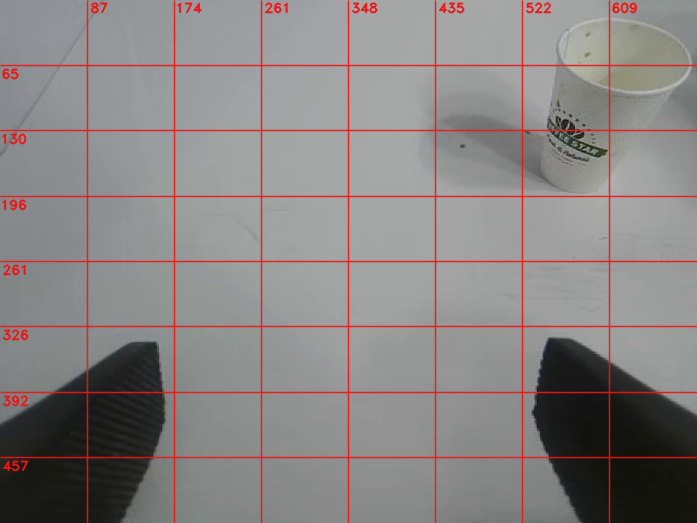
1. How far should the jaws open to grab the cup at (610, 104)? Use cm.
Probably around 7.7 centimetres.
